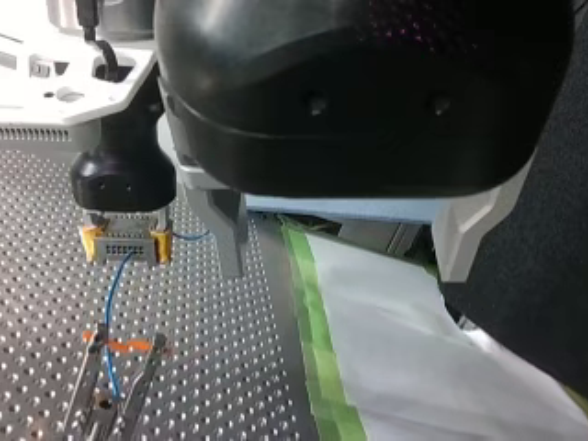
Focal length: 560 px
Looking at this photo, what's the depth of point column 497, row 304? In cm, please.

86.0

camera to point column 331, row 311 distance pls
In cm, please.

70.4

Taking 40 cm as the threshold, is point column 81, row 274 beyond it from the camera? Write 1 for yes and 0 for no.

1

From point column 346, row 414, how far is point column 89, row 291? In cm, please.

27.8

